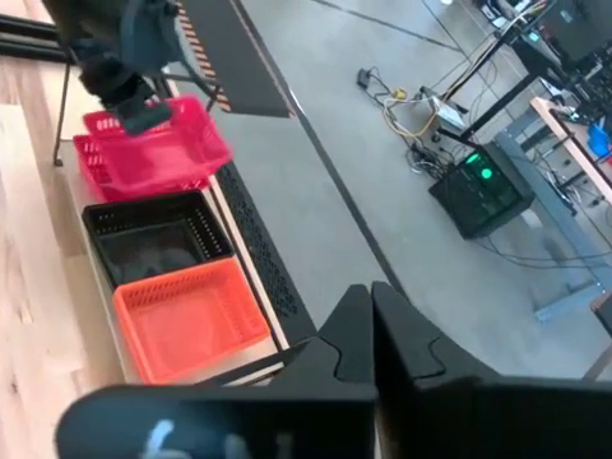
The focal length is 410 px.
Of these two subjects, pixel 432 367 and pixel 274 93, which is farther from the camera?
pixel 274 93

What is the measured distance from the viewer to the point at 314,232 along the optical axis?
6.841 ft

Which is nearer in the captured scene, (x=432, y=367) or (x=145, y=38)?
(x=432, y=367)

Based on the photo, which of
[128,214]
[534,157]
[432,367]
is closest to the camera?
[432,367]

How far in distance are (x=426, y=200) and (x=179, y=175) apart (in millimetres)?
2485

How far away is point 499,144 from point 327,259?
5.381 ft

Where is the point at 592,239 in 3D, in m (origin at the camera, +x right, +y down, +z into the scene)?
(1.883, 0.062, 2.602)

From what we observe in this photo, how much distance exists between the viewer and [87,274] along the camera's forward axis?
0.559m

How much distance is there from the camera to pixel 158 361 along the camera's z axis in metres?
0.488

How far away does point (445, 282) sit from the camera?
8.024ft

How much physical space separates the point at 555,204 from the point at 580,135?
478 mm

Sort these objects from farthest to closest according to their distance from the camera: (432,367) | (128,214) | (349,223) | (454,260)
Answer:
(454,260) → (349,223) → (128,214) → (432,367)

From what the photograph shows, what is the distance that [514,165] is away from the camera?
2.708 metres

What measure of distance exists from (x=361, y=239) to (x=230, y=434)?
2234 millimetres

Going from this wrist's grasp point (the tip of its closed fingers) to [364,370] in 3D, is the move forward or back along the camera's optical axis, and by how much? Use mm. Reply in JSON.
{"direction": "back", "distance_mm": 45}

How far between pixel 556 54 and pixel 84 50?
10.925 ft

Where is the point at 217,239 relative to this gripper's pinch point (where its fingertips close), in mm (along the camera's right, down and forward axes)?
(-138, -6, 470)

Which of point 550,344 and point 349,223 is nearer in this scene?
point 349,223

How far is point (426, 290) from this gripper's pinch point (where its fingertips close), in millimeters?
2318

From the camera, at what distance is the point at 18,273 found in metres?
0.517

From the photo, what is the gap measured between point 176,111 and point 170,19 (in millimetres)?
222

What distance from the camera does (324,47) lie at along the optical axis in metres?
3.309

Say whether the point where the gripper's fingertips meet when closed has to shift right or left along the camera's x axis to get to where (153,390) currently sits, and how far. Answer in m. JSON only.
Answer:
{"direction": "left", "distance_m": 0.029}

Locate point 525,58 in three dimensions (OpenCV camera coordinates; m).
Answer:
(1.595, -1.244, 2.896)

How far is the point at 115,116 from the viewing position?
464 mm

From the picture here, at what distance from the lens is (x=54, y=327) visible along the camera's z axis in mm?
505

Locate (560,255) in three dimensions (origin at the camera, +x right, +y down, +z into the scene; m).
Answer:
(1.996, 0.205, 3.121)
